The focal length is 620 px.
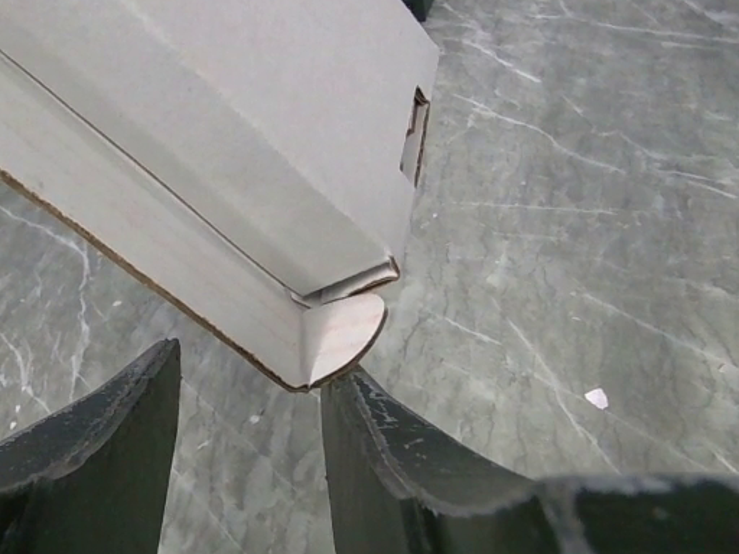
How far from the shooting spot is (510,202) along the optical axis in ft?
1.253

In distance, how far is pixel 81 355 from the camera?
35.3cm

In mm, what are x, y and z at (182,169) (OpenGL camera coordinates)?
(-33, 19, -106)

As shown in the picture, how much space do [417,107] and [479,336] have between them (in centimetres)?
19.2

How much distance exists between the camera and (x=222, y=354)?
34.1 centimetres

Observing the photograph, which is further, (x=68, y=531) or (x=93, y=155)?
(x=93, y=155)

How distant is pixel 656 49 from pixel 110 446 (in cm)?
47.1

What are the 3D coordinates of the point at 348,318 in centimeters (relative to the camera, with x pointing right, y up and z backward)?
(-0.5, -0.8, -12.5)

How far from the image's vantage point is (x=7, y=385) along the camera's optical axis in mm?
346

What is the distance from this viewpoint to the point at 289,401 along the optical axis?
0.315m

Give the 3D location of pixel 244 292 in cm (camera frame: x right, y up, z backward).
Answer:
(-2.3, -0.3, -11.4)

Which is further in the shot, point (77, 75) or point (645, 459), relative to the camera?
point (645, 459)

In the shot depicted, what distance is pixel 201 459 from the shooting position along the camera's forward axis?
0.986 ft

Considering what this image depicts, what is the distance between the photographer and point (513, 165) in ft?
1.319

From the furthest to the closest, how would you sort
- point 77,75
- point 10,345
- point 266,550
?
point 10,345 > point 266,550 > point 77,75

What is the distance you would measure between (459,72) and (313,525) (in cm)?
34.0

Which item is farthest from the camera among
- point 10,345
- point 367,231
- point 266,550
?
point 10,345

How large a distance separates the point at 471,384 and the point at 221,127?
23.3 centimetres

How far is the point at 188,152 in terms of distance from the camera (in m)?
0.104

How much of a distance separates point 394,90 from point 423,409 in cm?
19.3

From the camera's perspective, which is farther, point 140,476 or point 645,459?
point 645,459

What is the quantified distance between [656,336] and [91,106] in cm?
28.5

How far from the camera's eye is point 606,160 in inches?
15.44
